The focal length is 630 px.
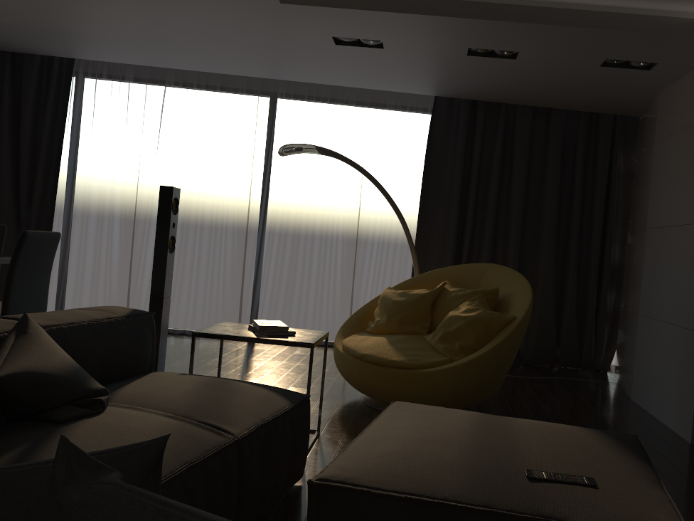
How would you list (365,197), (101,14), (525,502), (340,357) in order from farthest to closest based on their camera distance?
(365,197) → (101,14) → (340,357) → (525,502)

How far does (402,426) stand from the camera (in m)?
2.27

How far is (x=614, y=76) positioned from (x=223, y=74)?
3.72m

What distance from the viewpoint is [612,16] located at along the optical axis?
12.0ft

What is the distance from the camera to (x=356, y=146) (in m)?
6.32

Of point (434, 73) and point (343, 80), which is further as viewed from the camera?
point (343, 80)

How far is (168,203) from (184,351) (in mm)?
2495

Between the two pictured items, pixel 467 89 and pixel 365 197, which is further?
pixel 365 197

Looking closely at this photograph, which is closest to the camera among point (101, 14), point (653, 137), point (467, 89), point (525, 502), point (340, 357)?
point (525, 502)

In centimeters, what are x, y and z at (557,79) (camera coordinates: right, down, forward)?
(166, -143, 479)

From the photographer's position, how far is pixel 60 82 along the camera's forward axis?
624 cm

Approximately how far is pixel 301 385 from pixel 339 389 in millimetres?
283

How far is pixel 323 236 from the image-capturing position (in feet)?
20.9

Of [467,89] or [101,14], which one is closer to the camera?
[101,14]

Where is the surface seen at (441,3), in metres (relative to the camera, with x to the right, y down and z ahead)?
(0.58, -1.58, 3.78)

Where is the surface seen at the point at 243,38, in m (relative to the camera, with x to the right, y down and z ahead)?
(-0.76, -1.65, 4.71)

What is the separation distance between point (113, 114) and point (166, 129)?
0.53m

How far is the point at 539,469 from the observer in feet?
6.11

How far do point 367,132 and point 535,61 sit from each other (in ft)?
7.25

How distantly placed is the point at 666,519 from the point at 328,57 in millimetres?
4157

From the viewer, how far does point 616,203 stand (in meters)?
5.82

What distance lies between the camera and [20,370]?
194cm

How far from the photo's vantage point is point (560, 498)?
1705 mm
